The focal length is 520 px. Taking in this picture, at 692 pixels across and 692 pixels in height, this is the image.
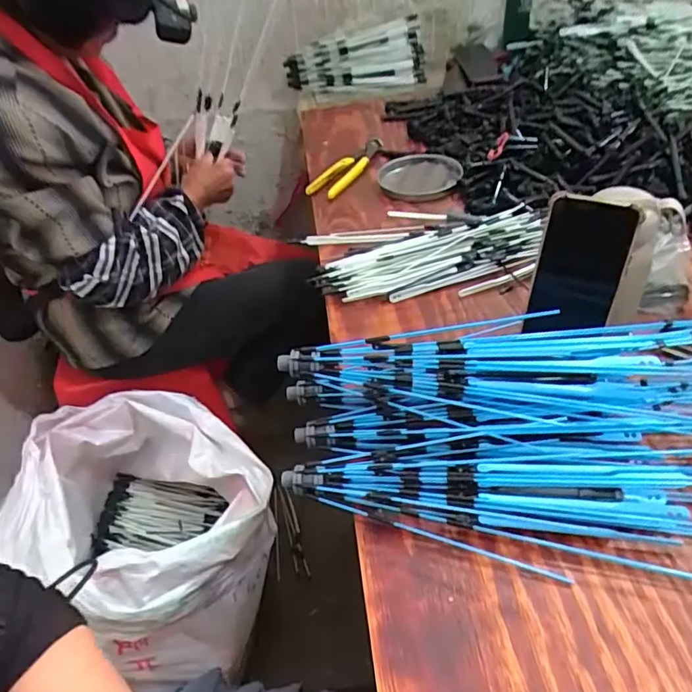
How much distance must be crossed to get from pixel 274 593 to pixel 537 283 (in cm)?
91.8

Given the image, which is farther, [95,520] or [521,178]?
[95,520]

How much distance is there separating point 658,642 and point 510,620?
0.093 m

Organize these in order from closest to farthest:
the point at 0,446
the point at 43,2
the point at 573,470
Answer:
the point at 573,470, the point at 43,2, the point at 0,446

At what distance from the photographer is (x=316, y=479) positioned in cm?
42.6

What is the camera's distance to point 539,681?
0.336 meters

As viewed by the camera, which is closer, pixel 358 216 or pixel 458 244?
pixel 458 244

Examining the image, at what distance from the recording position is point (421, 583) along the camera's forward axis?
39.1 cm

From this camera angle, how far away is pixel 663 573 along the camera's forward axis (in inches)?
14.75

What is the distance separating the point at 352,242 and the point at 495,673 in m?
0.531

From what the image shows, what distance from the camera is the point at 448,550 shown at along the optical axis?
0.404 m

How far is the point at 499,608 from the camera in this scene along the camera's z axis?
37.1cm

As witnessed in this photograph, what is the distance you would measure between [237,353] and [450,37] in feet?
3.282

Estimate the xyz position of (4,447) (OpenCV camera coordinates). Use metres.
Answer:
(-0.729, 0.217, 1.118)

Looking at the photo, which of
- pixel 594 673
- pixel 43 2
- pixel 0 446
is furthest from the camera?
pixel 0 446

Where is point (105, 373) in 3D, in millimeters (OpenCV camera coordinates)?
(-443, 52, 964)

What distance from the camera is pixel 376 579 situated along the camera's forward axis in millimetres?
395

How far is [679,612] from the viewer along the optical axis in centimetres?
35.7

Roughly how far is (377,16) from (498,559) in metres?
1.196

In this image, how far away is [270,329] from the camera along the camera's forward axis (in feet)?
3.116

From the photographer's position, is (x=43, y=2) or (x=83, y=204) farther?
(x=83, y=204)

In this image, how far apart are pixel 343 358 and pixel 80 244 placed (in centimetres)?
46.6

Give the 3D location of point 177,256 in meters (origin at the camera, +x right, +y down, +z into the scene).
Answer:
(-0.261, -0.140, 0.813)
